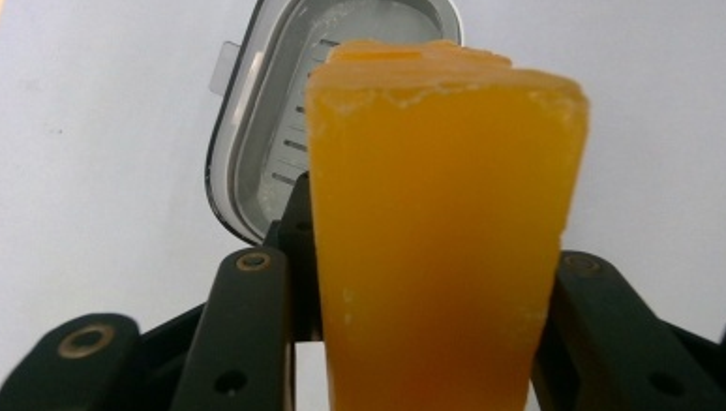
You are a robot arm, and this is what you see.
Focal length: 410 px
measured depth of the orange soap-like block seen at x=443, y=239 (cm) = 6.6
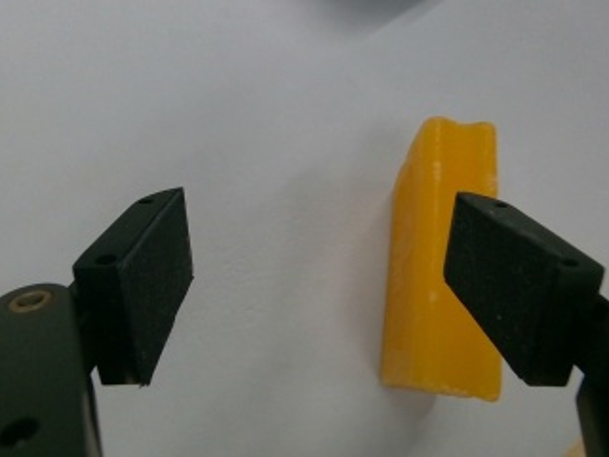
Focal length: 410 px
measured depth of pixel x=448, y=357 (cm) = 13.8
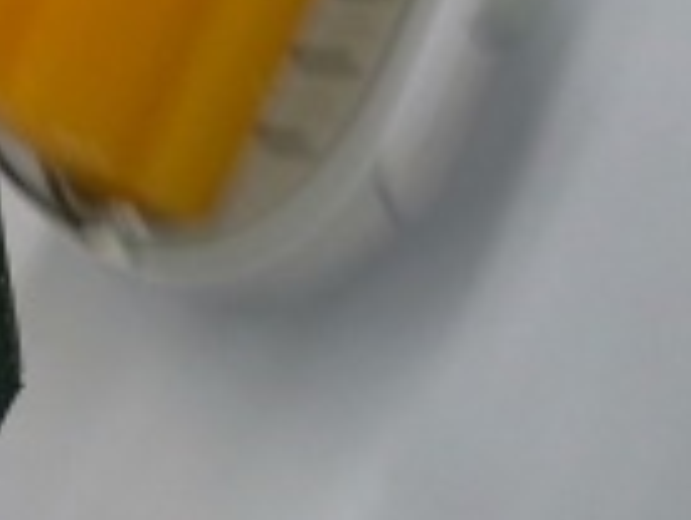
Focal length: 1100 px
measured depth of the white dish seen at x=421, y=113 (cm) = 19.5
